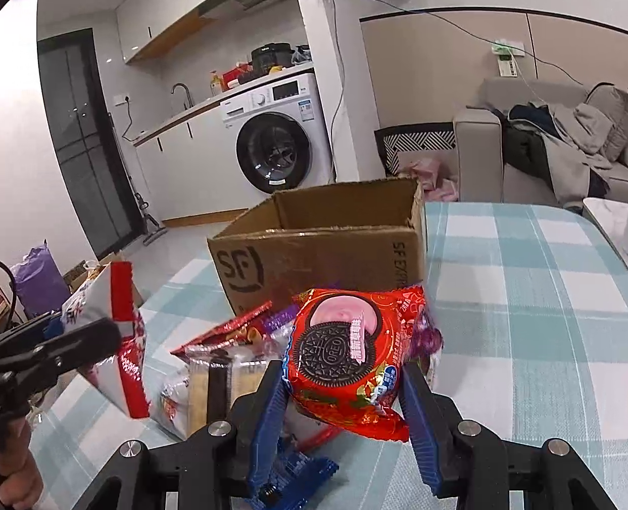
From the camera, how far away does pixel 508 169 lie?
1016 millimetres

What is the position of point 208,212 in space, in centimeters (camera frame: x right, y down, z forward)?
(-84.2, -35.5, 237.6)

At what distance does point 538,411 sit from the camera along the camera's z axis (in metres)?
0.154

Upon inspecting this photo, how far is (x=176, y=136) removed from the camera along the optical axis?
2.109 m

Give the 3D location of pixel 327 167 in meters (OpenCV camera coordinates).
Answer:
(0.067, -0.471, 1.628)

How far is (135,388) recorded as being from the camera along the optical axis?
0.143 meters

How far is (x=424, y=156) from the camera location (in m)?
1.865

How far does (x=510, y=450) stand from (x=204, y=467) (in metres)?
0.081

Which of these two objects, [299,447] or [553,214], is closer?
[299,447]

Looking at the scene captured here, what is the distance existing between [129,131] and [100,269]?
114.92 inches

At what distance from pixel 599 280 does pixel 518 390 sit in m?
0.201

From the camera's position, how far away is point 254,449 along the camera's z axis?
0.068 m

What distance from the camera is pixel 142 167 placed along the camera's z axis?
246.8 cm

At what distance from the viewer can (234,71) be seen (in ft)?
6.585

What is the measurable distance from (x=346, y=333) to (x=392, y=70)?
6.748 feet

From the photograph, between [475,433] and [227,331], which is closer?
[475,433]
